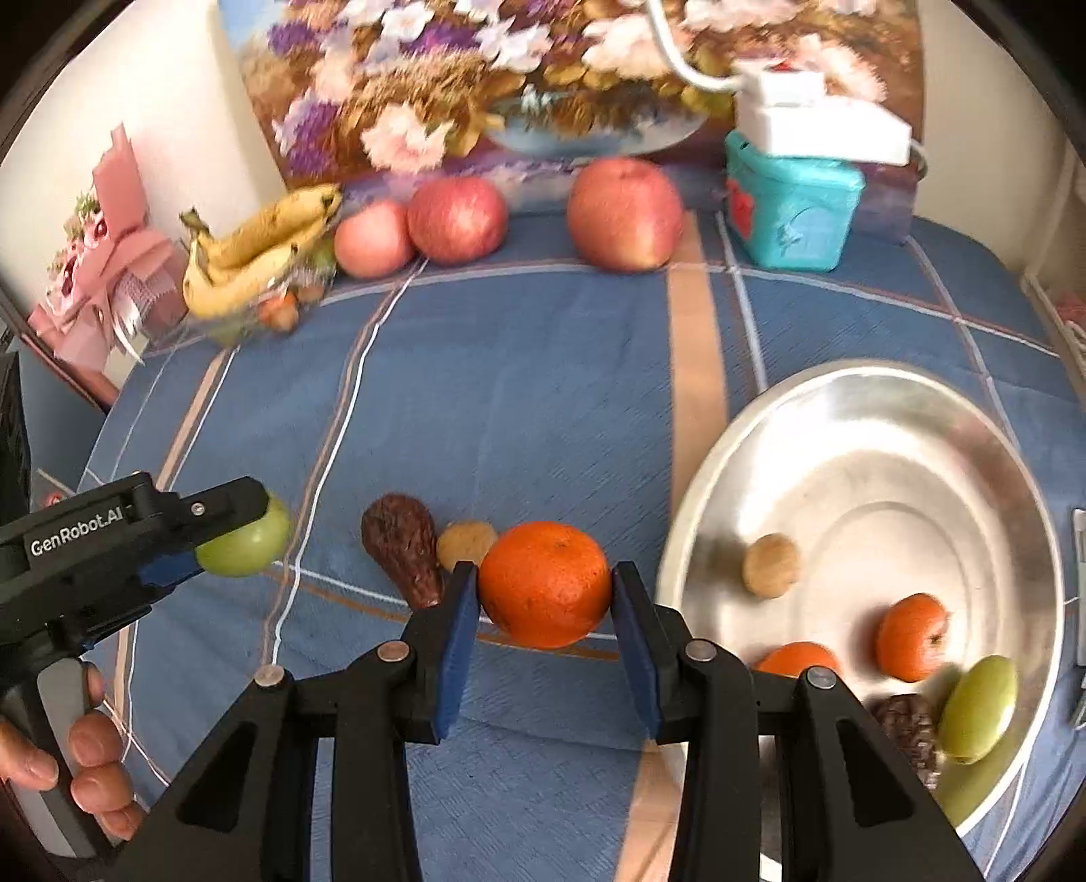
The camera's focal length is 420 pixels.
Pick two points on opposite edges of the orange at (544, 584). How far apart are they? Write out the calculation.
True size ≈ 3.6 cm
Endpoints: (544, 522), (544, 648)
Size in the image = 648 - 522 = 126 px
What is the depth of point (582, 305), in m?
0.234
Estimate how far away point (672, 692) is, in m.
0.067
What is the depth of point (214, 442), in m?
0.269
